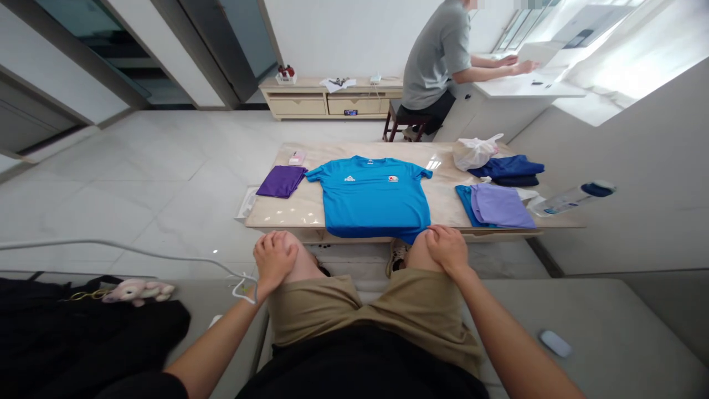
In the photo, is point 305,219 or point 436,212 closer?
point 436,212

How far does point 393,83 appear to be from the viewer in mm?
1796

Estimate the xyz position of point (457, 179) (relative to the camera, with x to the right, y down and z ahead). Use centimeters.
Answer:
(51.5, -13.6, 83.4)

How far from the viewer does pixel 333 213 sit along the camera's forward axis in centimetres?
68.3

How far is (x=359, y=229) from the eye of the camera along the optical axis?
26.46 inches

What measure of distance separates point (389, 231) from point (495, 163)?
67.6 cm

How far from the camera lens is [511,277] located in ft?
3.057

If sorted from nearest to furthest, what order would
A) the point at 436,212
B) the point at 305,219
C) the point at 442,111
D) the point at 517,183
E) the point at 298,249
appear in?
the point at 298,249 → the point at 436,212 → the point at 517,183 → the point at 442,111 → the point at 305,219

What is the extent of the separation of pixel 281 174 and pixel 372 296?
2.500 feet

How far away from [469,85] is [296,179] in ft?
3.868

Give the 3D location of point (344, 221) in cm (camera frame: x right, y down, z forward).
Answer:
(-2.7, 10.7, 66.8)

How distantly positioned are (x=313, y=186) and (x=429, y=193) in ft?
1.763

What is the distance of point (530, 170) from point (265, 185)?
1.194 m

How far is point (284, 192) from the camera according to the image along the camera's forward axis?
0.763 meters

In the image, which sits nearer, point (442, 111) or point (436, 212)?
point (436, 212)

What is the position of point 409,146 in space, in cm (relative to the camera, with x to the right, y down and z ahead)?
(36.4, -45.3, 109.1)

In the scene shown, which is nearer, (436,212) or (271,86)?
(436,212)

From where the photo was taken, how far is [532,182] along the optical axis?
0.796 m

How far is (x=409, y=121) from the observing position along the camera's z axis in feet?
4.793

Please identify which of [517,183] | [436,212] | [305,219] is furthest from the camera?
[305,219]

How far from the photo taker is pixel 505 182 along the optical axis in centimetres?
79.7

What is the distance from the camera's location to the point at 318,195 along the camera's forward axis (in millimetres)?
787

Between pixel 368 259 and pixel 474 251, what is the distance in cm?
64.1
